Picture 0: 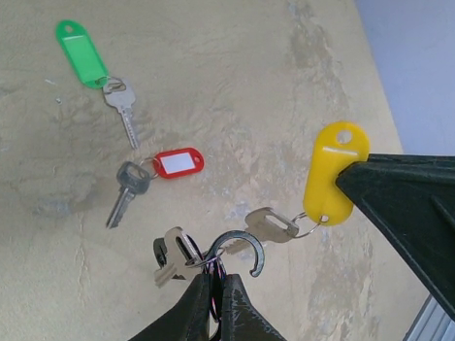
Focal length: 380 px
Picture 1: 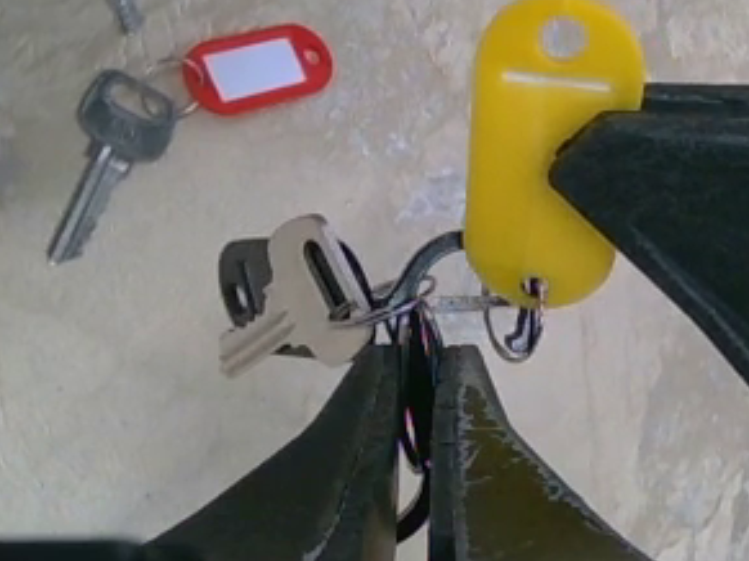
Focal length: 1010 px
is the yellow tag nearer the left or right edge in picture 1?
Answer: right
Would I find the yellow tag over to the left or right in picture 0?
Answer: right
